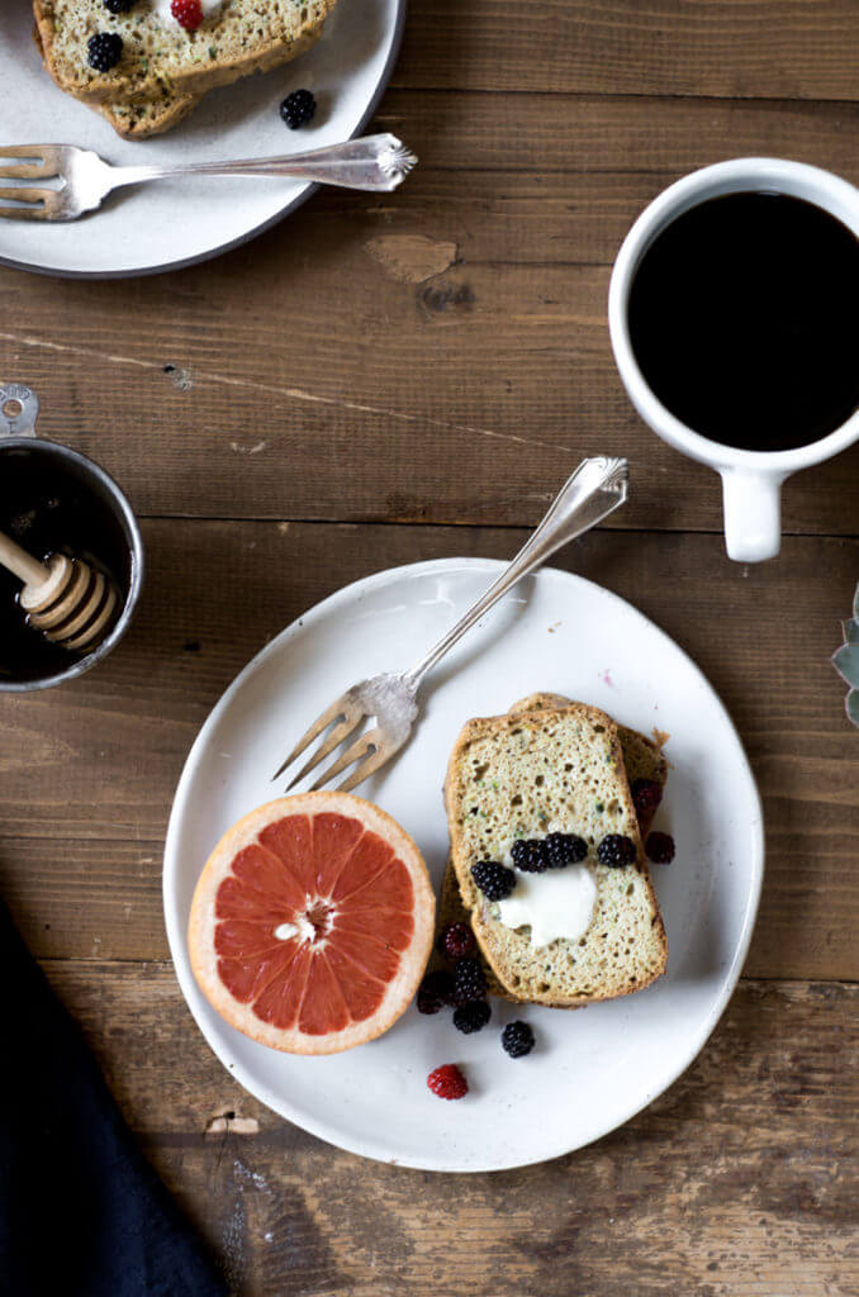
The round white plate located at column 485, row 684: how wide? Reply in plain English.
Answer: To fit around the round white plate located at column 485, row 684, the fingers should spread 22.0 cm.
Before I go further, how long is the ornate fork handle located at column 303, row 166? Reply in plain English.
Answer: In real life, the ornate fork handle located at column 303, row 166 is about 10.8 cm long.
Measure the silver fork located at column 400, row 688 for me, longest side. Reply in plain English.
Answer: The actual length of the silver fork located at column 400, row 688 is close to 17.1 cm.
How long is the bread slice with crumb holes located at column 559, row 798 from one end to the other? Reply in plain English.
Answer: The object referred to as the bread slice with crumb holes located at column 559, row 798 is roughly 10.9 cm long.
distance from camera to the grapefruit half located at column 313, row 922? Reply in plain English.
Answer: From the look of it, the grapefruit half located at column 313, row 922 is 61.1 cm from the camera.
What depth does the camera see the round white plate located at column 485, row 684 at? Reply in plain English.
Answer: The round white plate located at column 485, row 684 lies at roughly 64.6 cm from the camera.
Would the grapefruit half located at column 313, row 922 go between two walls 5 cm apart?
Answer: Nope.
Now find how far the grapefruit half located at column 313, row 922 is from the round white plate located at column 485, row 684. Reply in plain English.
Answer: The direct distance between the round white plate located at column 485, row 684 and the grapefruit half located at column 313, row 922 works out to 10.8 cm.
